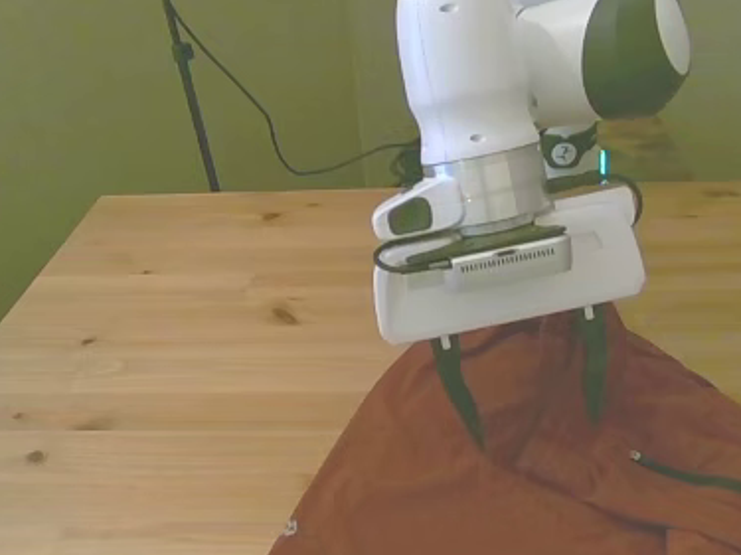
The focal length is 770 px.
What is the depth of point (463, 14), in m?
0.50
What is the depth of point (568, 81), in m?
0.55
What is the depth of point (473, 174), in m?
0.52
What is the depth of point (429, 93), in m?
0.52
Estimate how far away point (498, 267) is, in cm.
56.0
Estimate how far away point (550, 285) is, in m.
0.56
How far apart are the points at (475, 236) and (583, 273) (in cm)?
8.5
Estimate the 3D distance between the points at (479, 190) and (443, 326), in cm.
11.0
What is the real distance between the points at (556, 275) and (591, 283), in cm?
2.7
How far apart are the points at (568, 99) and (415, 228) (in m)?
0.15
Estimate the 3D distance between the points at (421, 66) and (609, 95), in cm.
13.4
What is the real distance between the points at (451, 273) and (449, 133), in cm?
10.5
